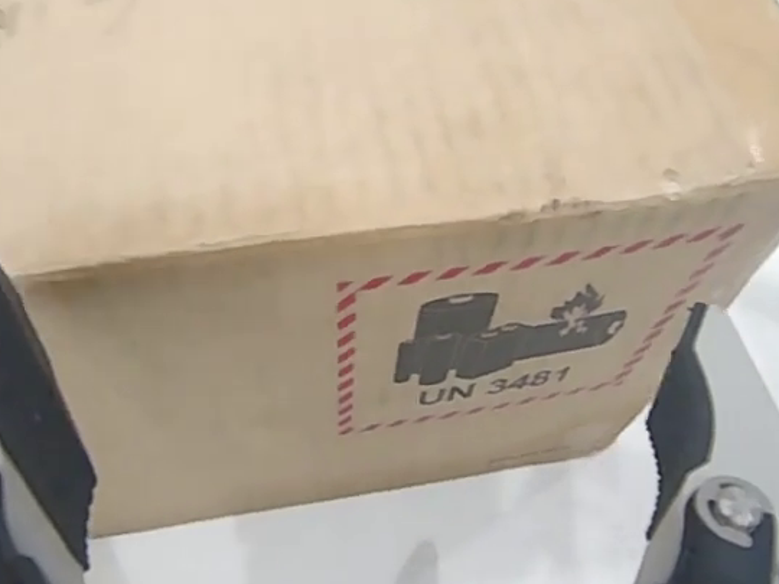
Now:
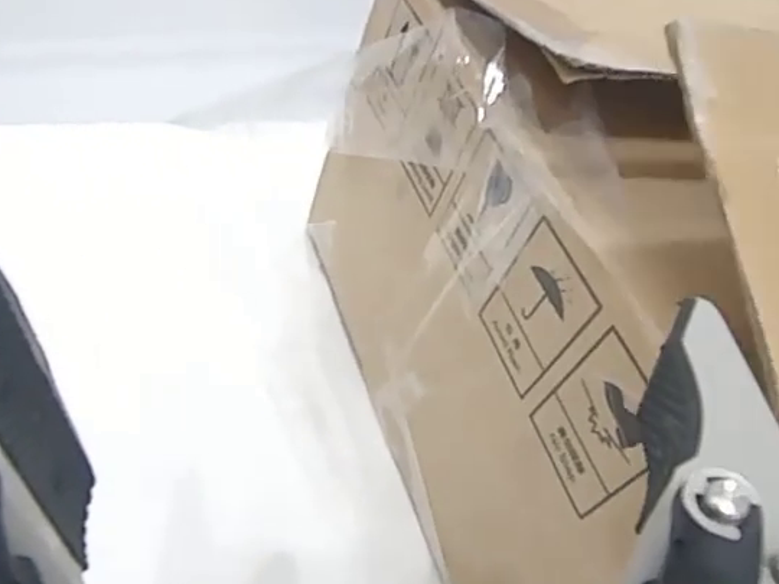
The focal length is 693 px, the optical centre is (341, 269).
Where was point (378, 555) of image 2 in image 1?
out of view
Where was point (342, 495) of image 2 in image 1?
out of view
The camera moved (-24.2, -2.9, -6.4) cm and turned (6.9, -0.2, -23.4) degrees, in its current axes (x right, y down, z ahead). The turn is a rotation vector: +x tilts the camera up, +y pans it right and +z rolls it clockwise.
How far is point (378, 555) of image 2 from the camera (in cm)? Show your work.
Match in image 1: out of view, so can't triangulate
Depth ≈ 27.7 cm
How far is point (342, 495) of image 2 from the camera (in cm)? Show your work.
Match in image 1: out of view, so can't triangulate
Depth ≈ 28.9 cm
